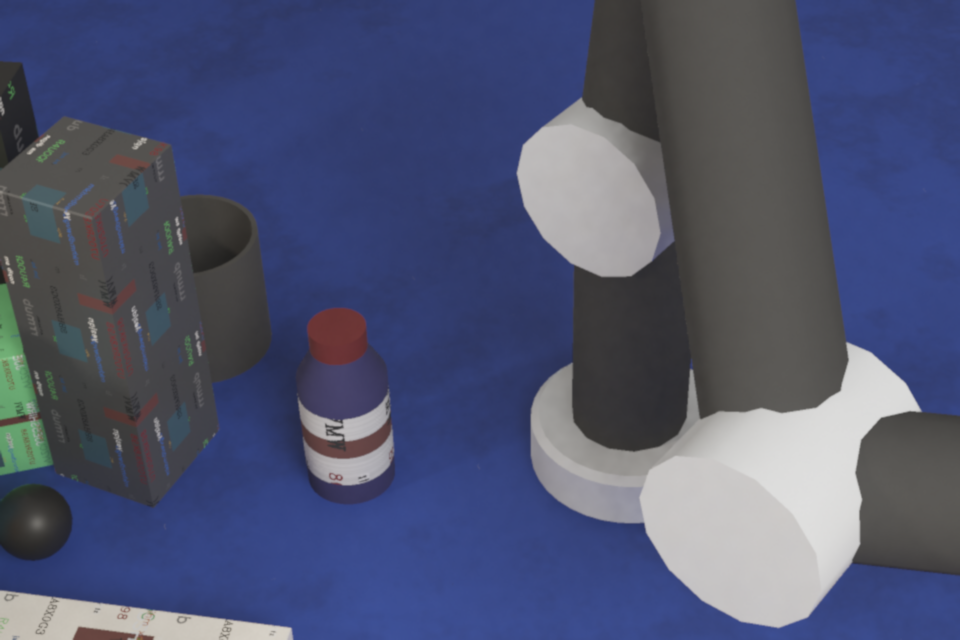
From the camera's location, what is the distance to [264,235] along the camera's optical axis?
110.4cm

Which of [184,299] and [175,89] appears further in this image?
[175,89]

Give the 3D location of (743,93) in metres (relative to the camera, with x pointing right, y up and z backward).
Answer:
(0.101, 0.087, -0.657)

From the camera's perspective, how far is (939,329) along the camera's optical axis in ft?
3.338

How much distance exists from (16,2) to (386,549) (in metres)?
0.663

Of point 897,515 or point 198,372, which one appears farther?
point 198,372

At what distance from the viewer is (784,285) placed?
0.652 metres

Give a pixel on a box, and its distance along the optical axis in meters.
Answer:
[107,307], 0.830 meters

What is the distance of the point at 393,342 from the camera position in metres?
1.020

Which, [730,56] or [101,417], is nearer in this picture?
[730,56]

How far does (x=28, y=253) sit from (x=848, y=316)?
48.5cm

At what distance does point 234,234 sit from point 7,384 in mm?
173

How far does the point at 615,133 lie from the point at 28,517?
36.0 centimetres

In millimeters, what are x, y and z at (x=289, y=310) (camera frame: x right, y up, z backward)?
(-117, 6, -1046)

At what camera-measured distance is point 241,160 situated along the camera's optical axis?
1.170 m

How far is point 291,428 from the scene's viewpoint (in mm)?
966

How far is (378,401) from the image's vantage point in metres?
0.884

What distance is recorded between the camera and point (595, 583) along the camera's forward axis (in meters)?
0.873
